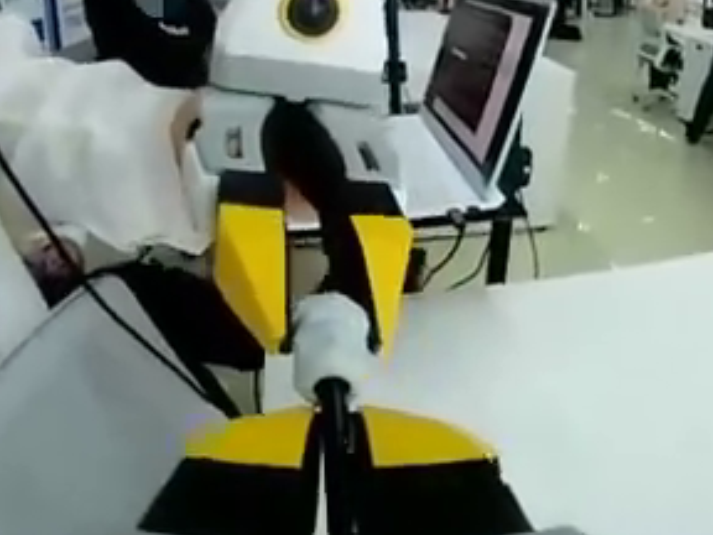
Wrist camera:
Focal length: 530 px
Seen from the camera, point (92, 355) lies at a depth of 0.331 m.
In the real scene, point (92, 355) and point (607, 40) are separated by 5.642 m, point to point.
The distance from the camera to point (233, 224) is 0.161 m.
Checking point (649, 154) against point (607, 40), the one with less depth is point (649, 154).
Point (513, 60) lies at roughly 0.563 m from the camera.
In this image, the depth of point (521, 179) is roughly 0.747 m.
